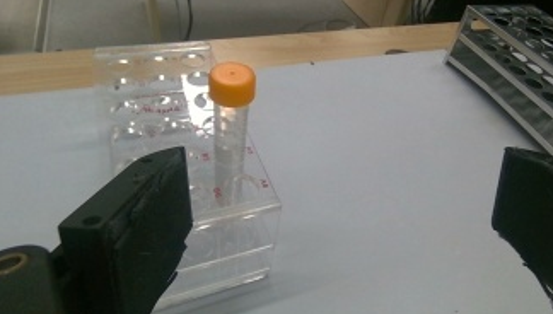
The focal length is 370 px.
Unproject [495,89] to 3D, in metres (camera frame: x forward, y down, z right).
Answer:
(0.383, -0.073, 0.237)

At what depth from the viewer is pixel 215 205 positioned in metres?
0.18

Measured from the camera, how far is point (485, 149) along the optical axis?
0.34 meters

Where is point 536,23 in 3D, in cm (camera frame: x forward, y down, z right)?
(39.3, -15.0, 29.2)

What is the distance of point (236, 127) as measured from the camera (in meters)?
0.18

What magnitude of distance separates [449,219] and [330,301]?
121mm

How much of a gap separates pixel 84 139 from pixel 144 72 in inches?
3.50

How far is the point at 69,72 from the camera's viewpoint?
0.39 metres

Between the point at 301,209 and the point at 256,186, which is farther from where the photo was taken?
the point at 301,209

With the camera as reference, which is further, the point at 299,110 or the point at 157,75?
the point at 299,110

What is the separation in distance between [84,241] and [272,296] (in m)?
0.17

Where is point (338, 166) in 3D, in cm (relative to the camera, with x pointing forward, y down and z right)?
(30.4, 0.8, 5.2)

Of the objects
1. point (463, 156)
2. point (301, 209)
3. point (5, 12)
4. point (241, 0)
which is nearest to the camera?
point (301, 209)

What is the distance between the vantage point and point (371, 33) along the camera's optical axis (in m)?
0.53

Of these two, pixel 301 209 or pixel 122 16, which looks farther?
pixel 122 16

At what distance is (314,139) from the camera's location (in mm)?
324

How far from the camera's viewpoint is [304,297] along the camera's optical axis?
222 mm

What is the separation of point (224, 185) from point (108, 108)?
92 millimetres

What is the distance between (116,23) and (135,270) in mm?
1944

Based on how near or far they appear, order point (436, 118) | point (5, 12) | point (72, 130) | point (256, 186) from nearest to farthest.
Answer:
point (256, 186)
point (72, 130)
point (436, 118)
point (5, 12)

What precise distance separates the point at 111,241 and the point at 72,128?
27.4cm

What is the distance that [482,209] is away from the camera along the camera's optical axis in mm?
286

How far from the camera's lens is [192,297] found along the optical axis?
8.48 inches
